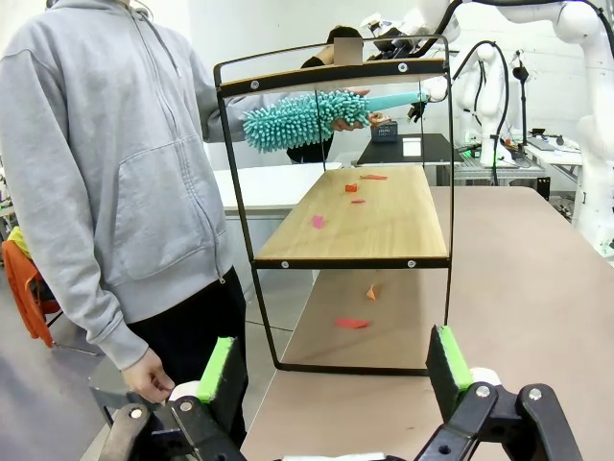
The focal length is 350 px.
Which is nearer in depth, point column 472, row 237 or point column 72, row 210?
Point column 72, row 210
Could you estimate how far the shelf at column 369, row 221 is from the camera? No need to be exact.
16 inches
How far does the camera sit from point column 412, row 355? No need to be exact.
16 inches
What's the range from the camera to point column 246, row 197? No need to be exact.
47 inches
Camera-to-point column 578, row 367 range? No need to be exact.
13 inches
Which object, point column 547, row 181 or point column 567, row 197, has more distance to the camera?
Point column 567, row 197
